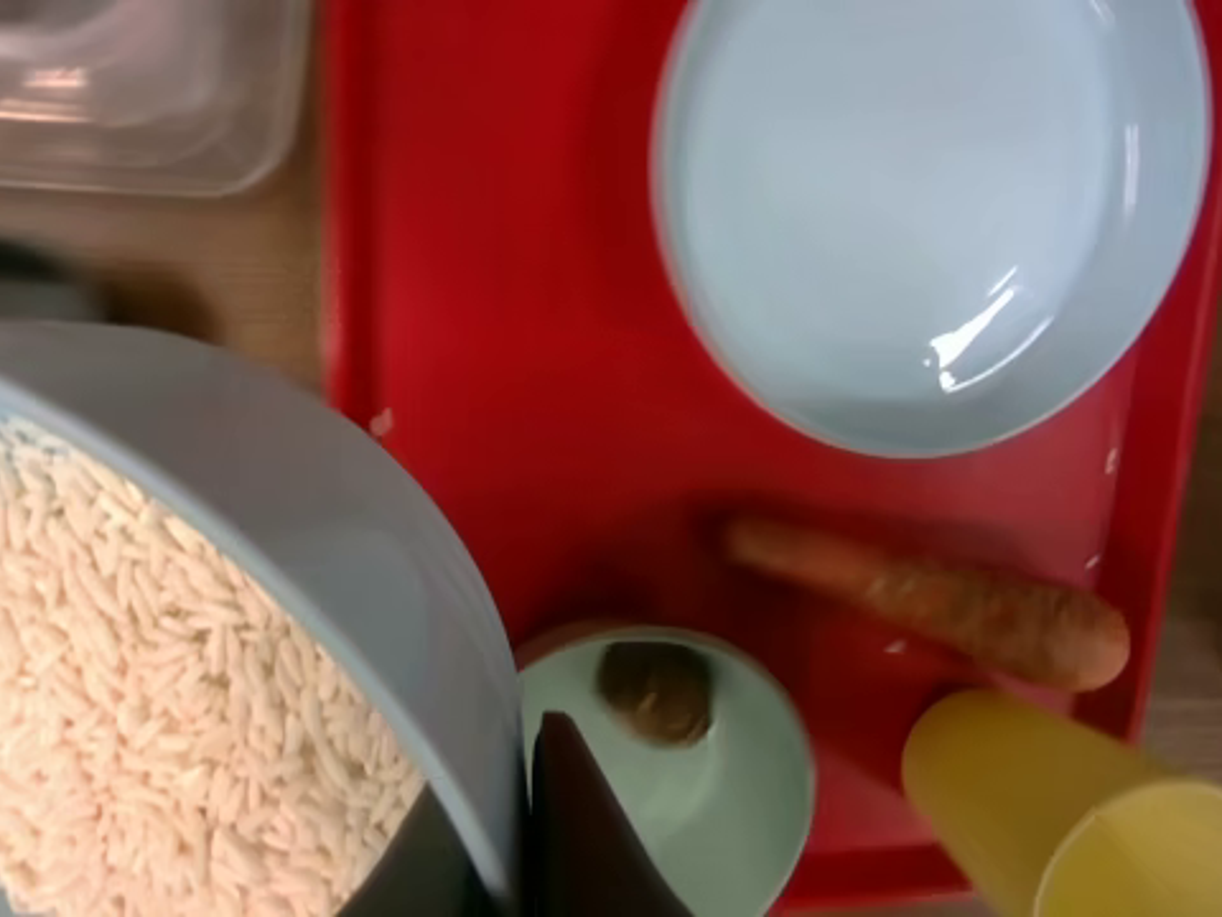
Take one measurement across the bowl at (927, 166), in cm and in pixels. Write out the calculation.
Actual size ≈ 18.0 cm
Edge pixels: (658, 229), (1190, 229)
Apparent size = 1190 - 658 = 532 px
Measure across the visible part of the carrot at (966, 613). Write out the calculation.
Actual size ≈ 14.0 cm
Edge pixels: (728, 554), (1128, 654)
Apparent size = √((1128 - 728)² + (654 - 554)²) = 412 px
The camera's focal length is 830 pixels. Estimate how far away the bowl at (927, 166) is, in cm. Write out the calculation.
Depth = focal length · actual size / apparent size = 830 · 18.0 / 532 = 28.1 cm
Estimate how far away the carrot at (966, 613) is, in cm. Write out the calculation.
Depth = focal length · actual size / apparent size = 830 · 14.0 / 412 = 28.2 cm
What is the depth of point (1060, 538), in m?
0.31
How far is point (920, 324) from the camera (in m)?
0.28
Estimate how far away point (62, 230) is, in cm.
24.7
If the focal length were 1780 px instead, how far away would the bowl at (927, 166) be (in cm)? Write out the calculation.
Depth = focal length · actual size / apparent size = 1780 · 18.0 / 532 = 60.2 cm
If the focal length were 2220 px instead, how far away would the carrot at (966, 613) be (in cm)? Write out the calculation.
Depth = focal length · actual size / apparent size = 2220 · 14.0 / 412 = 75.4 cm
